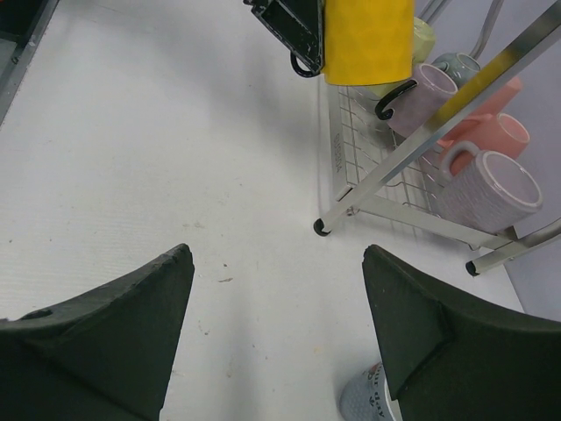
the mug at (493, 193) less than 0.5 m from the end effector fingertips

yep

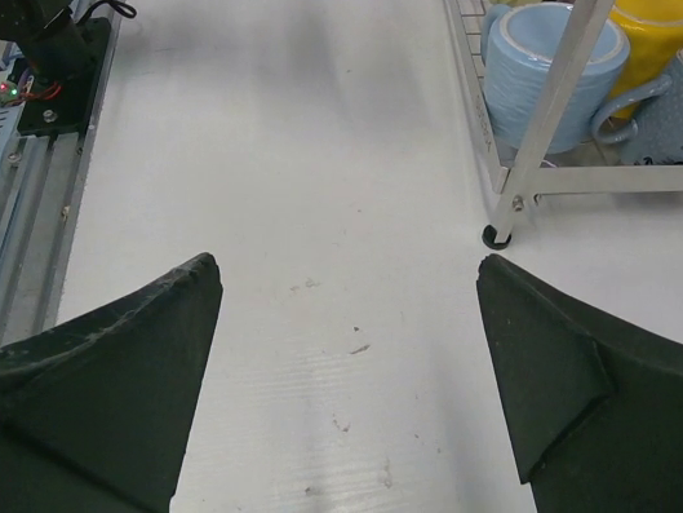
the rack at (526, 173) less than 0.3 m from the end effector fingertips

yep

